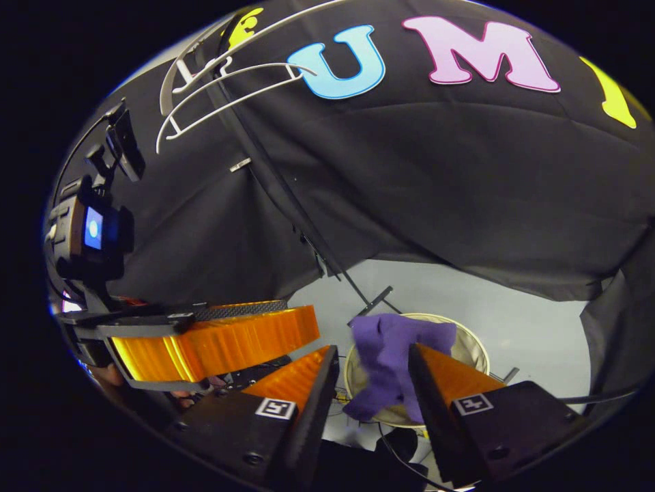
Let me know how far beyond the point at (265, 102) the point at (217, 229) sits along the viewing direction. I need it in m.
about 0.295 metres
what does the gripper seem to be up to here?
putting cloth into or taking it out of a basket
Give the depth of the grey floor @ (531, 321) relative to the camera. I need it in m.
about 0.471 metres
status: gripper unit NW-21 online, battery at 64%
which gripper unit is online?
unit NW-21
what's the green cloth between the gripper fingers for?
the cloth between the fingers is actually purple, not green, and its purpose isn't clear from the photo.
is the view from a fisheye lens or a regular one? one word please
fisheye
Which one is closer to the lens, the point at (434, 97) or the point at (249, 204), in this image?
the point at (434, 97)
